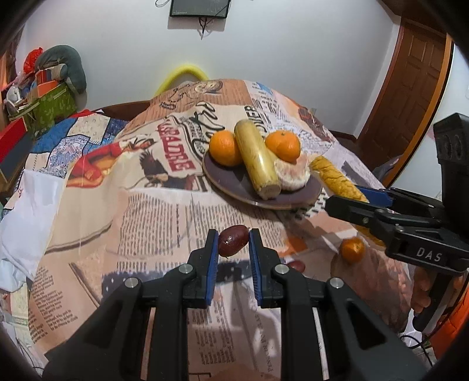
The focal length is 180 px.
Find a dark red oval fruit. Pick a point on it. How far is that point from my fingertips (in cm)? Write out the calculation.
Where the fingertips would meet: at (234, 236), depth: about 13.1 cm
Dark red oval fruit: at (233, 238), depth: about 11.7 cm
Forward = object depth - fingertip depth = 11.7 - 13.1 = -1.4 cm
Right of the fingertips: about -0.1 cm
Down from the fingertips: about -0.2 cm
Straight-line distance = sqrt(forward^2 + right^2 + down^2) = sqrt((-1.4)^2 + (-0.1)^2 + (-0.2)^2) = 1.4 cm
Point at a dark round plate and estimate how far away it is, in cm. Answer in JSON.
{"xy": [233, 181], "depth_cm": 25.9}
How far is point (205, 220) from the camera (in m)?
0.204
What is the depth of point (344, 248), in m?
0.190
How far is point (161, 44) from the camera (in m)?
0.906
